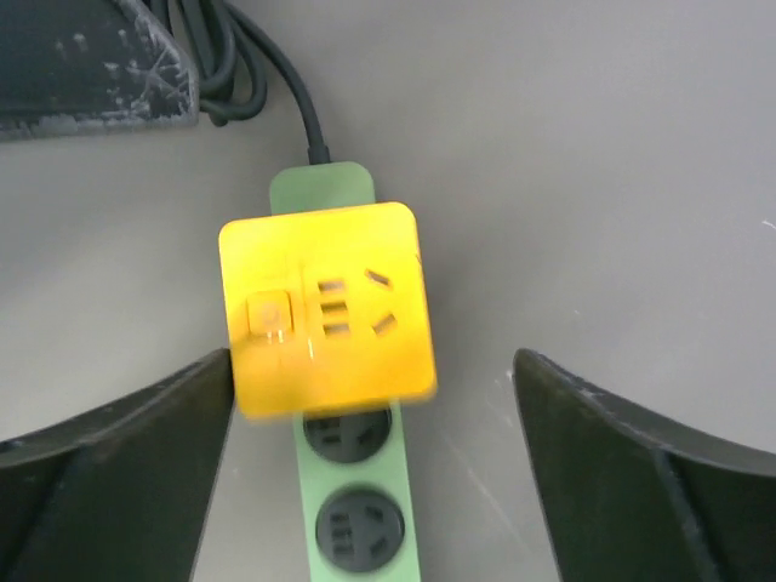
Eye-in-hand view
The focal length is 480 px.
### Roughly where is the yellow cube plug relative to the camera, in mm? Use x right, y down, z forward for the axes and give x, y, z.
(-18, 4, 140)

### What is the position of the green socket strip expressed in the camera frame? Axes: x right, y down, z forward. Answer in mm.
(-12, 89, 195)

